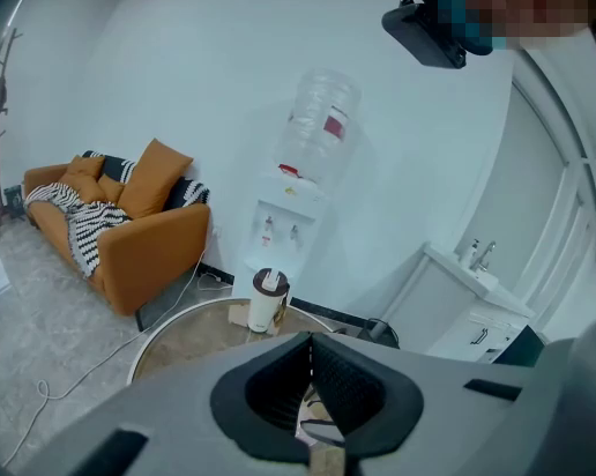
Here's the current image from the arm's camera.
Determine whether the point at 332,118 or the point at 194,335 is closer to the camera. Answer: The point at 194,335
distance from camera to the point at 290,221? Answer: About 28.0 inches
distance from the point at 332,118 to the point at 194,335? Answer: About 34.3 inches
The point at 387,266: less than 70 inches from camera? Write 1 for yes and 0 for no. Answer: 1
What is the distance between the camera and the point at 223,172? Answer: About 38.6 inches
Who is nearer to the camera, the point at 300,88 or the point at 411,108? Answer: The point at 300,88
If you measured straight from the point at 223,172 to the point at 300,88 with a ruler, what would you get? Answer: About 24.9 inches
